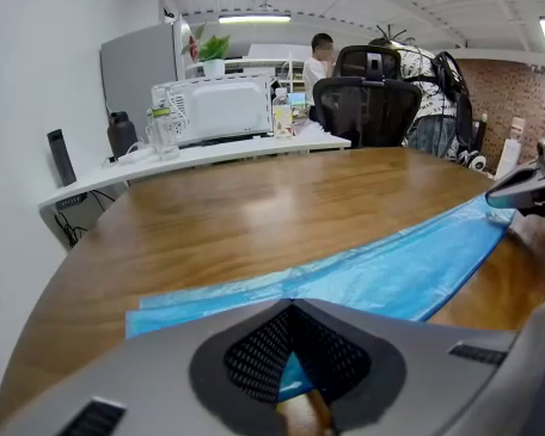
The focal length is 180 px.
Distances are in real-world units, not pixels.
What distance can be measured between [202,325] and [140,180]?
53.9 centimetres

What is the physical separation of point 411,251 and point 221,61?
887 mm

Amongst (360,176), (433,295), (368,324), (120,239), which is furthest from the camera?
(360,176)

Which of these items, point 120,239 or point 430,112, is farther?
point 430,112

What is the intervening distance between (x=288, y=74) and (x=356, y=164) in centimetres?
372.9

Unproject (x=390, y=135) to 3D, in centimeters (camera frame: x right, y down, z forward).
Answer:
(56.8, -40.0, 72.1)

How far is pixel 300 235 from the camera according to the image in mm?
210

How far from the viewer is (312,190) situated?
1.007 feet

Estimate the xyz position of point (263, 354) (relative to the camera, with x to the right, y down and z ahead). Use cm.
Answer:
(-0.5, 6.4, 7.5)

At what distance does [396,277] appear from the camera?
0.468 ft

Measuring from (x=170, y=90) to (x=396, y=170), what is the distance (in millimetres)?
772

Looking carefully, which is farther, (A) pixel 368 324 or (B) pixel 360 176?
(B) pixel 360 176

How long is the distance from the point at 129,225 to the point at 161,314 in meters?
0.201

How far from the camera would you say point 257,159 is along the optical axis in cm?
50.7

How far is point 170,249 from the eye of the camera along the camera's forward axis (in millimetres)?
208

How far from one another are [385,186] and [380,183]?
0.017 m

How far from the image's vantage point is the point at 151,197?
0.344 m

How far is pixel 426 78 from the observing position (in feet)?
1.854

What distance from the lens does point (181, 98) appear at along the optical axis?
1.790 feet

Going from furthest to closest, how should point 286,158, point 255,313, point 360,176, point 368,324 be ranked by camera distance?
point 286,158 → point 360,176 → point 255,313 → point 368,324

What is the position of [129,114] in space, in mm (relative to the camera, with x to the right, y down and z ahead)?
(-879, -614, 847)

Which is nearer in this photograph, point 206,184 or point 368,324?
point 368,324

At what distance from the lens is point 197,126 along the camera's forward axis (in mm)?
612
